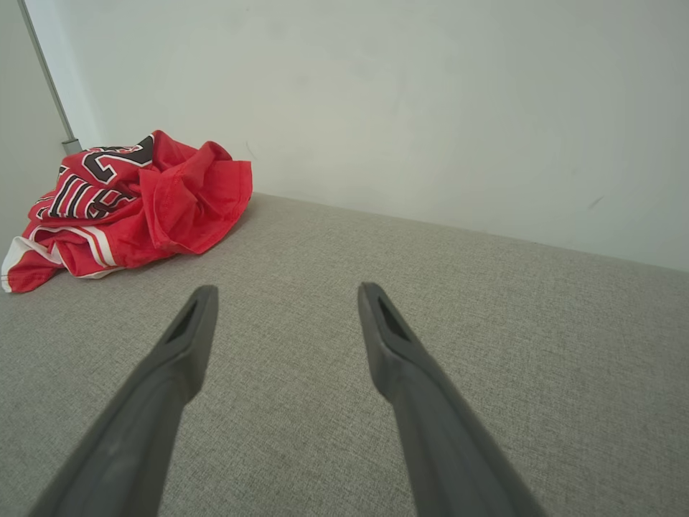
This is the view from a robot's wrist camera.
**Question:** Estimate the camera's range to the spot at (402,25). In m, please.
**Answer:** 0.461 metres

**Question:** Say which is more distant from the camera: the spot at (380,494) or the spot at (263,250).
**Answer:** the spot at (263,250)

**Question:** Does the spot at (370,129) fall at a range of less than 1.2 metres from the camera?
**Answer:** yep

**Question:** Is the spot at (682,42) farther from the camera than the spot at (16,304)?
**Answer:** yep

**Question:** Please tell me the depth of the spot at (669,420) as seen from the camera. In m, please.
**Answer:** 0.183 metres

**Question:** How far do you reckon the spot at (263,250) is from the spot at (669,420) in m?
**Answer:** 0.294 metres

